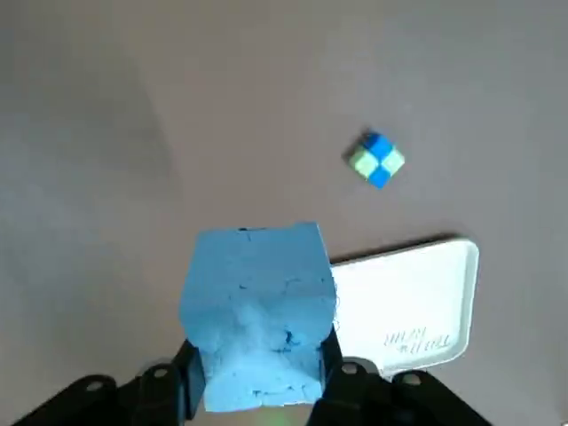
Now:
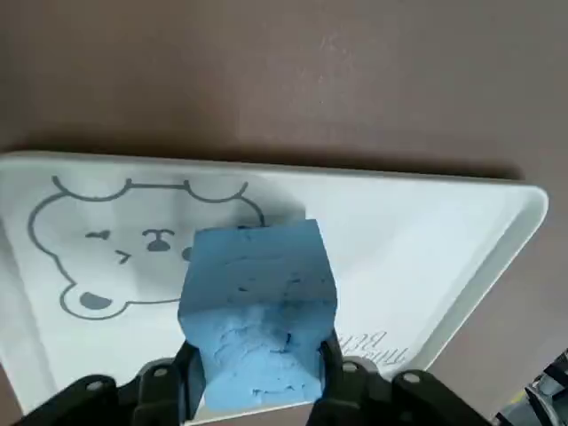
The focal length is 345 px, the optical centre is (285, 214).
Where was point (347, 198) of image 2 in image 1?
[366, 261]
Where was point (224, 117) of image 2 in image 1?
hidden
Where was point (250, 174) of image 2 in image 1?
hidden
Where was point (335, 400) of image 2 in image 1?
on the gripper
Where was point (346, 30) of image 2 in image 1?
[340, 210]
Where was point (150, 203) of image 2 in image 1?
hidden
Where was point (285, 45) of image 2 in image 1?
[320, 222]
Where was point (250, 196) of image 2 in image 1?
hidden
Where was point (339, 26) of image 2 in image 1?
[337, 210]
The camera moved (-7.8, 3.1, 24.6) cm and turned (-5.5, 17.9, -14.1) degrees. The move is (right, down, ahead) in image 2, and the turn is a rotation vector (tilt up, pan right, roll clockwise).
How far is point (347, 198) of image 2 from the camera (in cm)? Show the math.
Match in image 1: (366, 261)
Lens distortion: small
Corrected for the turn = (366, 261) rotated by (5.5, -17.9, 14.1) degrees = (248, 232)
Parallax in x = 248 − 347 = -99 px
Pixels from centre = 248 − 285 = -37 px
Depth = (focal length × move right − pixels from centre × move ahead) ÷ parallax = (345 × (-7.8) − (-37) × 24.6) ÷ (-99) = (-2691 − (-910.2)) ÷ (-99) = -1780.8 ÷ (-99) = 18.0 cm
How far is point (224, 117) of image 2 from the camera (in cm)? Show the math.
Match in image 1: hidden, so can't triangulate
Depth ≈ 14.0 cm
